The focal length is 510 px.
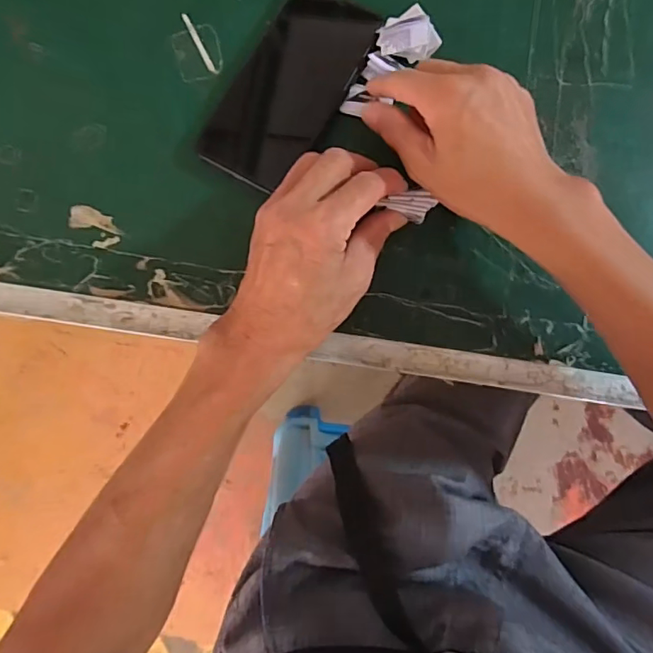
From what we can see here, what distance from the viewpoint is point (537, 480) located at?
107.4 cm

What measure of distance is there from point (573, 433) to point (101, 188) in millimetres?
1014

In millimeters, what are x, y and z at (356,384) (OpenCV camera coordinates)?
(70, 114, 1118)

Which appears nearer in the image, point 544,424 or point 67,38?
point 67,38

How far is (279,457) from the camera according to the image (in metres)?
0.963

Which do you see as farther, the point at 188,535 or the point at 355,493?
the point at 355,493

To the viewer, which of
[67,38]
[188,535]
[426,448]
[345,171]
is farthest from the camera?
[426,448]

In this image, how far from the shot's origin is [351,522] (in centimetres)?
43.7

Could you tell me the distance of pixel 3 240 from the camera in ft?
1.237

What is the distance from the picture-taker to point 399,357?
0.356 meters

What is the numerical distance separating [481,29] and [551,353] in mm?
250

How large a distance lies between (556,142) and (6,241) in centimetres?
40.3

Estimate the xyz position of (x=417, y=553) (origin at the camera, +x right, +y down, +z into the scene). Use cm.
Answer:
(7.3, 17.0, 42.2)

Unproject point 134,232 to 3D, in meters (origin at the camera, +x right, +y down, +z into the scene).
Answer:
(-0.134, -0.069, 0.371)

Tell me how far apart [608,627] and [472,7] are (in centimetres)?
49.4

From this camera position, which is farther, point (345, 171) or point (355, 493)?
point (355, 493)

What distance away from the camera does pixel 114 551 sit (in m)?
0.320

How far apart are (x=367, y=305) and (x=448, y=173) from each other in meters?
0.111

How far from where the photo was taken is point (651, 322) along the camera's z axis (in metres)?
0.258

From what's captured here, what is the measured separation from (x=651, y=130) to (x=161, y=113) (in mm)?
368

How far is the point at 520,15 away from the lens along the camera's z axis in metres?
0.357

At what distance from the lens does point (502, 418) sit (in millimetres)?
533

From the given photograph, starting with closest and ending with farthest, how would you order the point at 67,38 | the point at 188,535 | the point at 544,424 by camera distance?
the point at 188,535 → the point at 67,38 → the point at 544,424
